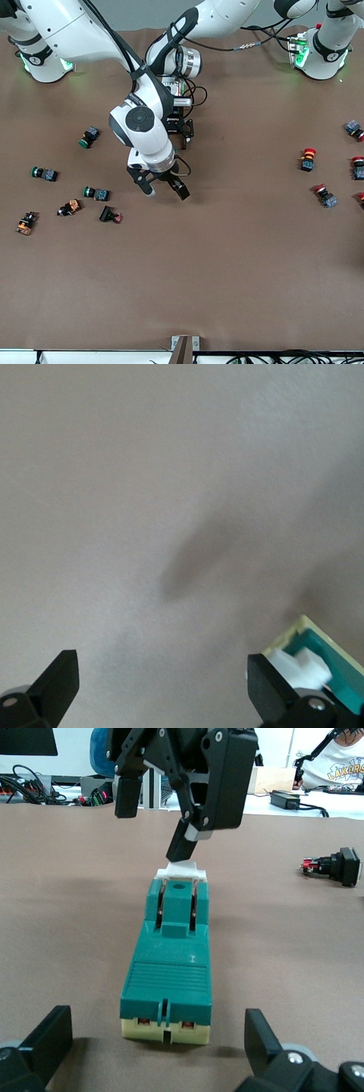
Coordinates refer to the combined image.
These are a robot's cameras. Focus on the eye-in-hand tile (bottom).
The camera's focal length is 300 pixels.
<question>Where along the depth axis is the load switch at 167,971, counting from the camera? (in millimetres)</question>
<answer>Close to 150mm.</answer>
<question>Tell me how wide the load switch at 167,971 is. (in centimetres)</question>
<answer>About 4.1cm.</answer>
